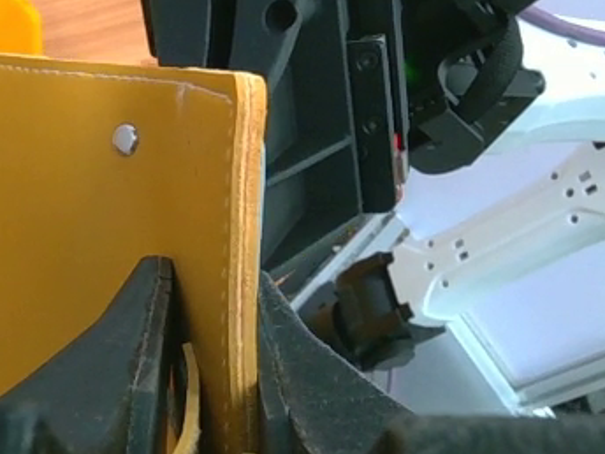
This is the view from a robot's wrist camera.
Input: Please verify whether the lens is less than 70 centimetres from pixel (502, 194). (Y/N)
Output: N
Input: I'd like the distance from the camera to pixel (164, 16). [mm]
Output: 191 millimetres
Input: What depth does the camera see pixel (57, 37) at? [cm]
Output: 69.2 centimetres
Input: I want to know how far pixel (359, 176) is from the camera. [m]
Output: 0.214 metres
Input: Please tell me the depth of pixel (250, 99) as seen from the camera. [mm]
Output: 112 millimetres
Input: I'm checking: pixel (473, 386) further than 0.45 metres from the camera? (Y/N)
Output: Y
